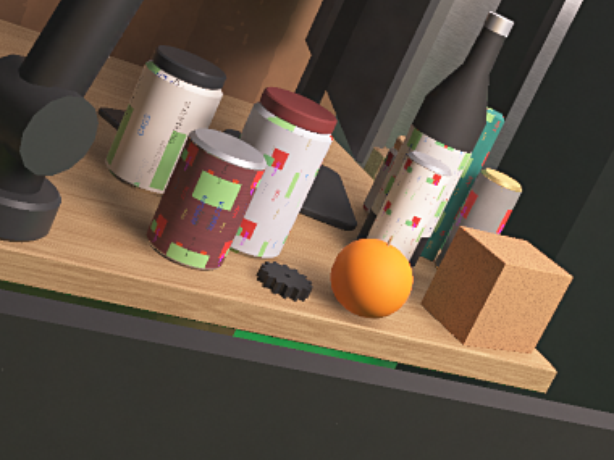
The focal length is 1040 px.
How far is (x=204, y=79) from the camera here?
1.023 m

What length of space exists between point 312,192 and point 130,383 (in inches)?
32.52

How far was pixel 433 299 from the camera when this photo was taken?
109.0 cm

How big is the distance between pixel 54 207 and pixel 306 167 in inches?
9.81

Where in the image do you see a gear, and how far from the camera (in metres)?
[285, 281], 0.967 metres

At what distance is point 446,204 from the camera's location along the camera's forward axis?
1.241 m

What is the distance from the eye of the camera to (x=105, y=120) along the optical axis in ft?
4.006

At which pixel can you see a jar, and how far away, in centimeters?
(290, 171), 98.4 centimeters

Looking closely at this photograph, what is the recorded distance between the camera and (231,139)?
0.948m

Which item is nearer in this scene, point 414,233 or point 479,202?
point 414,233

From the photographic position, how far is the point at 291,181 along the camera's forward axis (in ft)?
3.247

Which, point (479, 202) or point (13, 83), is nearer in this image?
point (13, 83)

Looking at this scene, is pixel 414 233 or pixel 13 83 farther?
pixel 414 233

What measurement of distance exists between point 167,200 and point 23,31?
2.027 feet

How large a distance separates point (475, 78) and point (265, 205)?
30.5cm

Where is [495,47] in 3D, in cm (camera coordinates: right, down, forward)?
(20.7, -20.1, 113.4)

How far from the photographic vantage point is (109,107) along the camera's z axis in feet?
4.189

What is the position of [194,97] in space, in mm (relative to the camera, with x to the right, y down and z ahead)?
(-110, -129, 1024)

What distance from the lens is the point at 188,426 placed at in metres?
0.485

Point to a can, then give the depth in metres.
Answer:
[206,199], 0.907 metres
